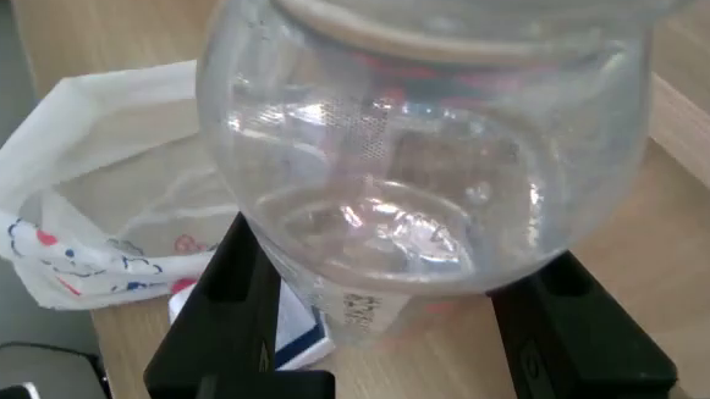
Camera distance of pixel (x=197, y=35)? In cm, please. Round it. 57 cm or so.
How much distance lies between pixel (x=64, y=223) and pixel (x=76, y=222), point to point? In cm, please. Round it. Close to 1 cm.
Next, the distance between pixel (x=197, y=35) and pixel (x=23, y=159). In cm, please. Round it. Around 33 cm, point to point.
What's the depth of pixel (x=183, y=283) in this frame? In cm, please. Round it. Estimated at 33 cm.
Which object, pixel (x=23, y=159) or pixel (x=176, y=104), has more distance to the camera? It's pixel (x=176, y=104).
What's the z-distance of pixel (x=26, y=171) from the camera? In cm, please. Round it. Maybe 32 cm.
